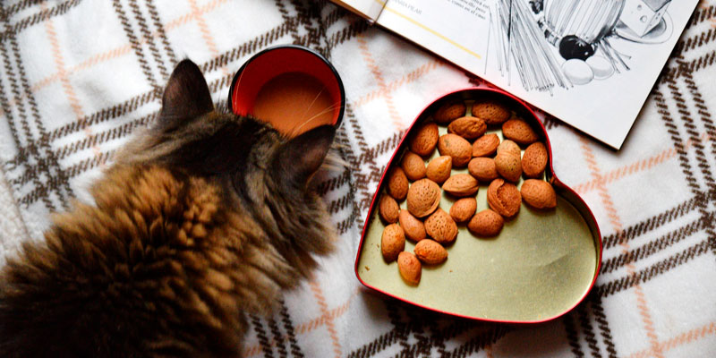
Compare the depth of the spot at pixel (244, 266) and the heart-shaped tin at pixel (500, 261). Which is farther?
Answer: The heart-shaped tin at pixel (500, 261).
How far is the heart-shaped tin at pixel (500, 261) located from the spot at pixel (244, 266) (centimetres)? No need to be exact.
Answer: 21 centimetres.
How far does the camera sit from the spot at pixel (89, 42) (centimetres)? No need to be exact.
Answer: 57 centimetres.
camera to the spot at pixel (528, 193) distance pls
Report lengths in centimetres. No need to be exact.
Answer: 51 centimetres.
